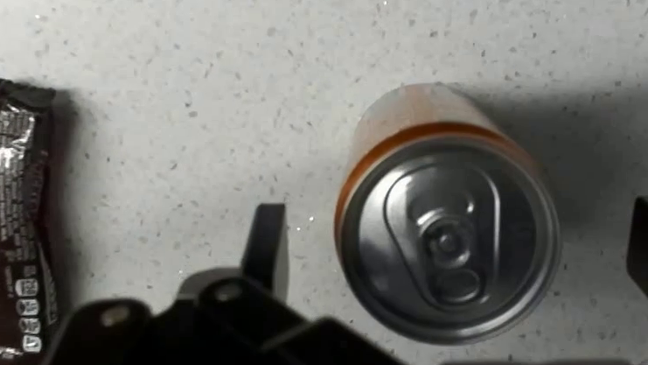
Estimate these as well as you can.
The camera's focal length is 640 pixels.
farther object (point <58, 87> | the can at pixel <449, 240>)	point <58, 87>
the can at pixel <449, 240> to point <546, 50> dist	0.127 meters
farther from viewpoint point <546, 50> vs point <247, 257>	point <546, 50>
